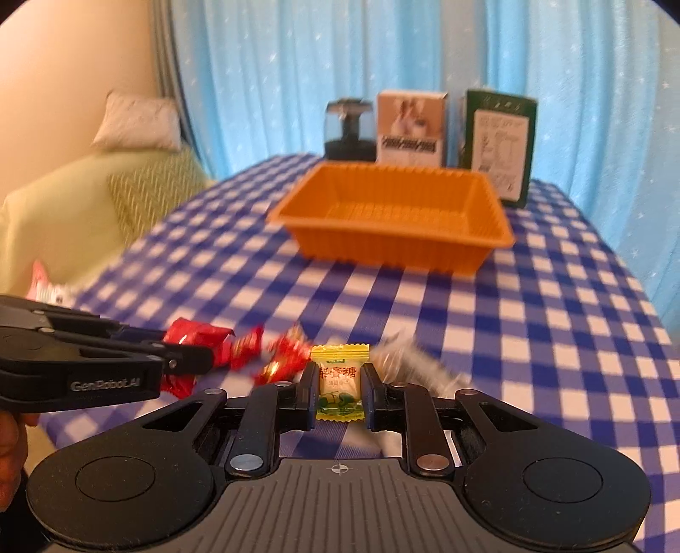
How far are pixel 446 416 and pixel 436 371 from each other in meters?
0.15

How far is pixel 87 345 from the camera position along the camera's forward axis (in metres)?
0.10

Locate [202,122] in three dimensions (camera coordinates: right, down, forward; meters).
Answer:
(-0.663, -0.835, 1.280)

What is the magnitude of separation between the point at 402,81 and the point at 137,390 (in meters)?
0.98

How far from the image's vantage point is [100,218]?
1050 millimetres

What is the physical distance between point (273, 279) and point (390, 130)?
1.364 feet

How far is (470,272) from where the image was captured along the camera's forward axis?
35.0cm

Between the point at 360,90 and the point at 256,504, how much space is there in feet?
3.39

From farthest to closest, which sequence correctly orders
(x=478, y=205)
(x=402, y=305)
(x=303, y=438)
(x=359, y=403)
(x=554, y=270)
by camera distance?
(x=478, y=205), (x=554, y=270), (x=402, y=305), (x=303, y=438), (x=359, y=403)

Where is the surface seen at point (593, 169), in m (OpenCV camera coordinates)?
(0.686, -0.339, 0.605)

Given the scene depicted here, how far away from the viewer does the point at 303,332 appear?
0.976ft

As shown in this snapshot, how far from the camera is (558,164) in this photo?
2.050 ft

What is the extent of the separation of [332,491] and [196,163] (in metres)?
1.60

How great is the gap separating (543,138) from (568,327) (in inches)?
24.00

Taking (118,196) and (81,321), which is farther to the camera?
(118,196)

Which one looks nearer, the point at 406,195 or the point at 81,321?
the point at 81,321

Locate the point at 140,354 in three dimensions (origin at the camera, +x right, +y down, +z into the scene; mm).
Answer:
(-83, 25, 113)

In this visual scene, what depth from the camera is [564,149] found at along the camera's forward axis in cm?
59.3

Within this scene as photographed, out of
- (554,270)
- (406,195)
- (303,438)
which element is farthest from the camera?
(406,195)

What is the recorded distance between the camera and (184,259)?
0.42 metres

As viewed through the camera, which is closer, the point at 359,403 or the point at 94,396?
the point at 94,396

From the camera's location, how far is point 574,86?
475mm

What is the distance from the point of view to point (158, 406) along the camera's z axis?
231 mm
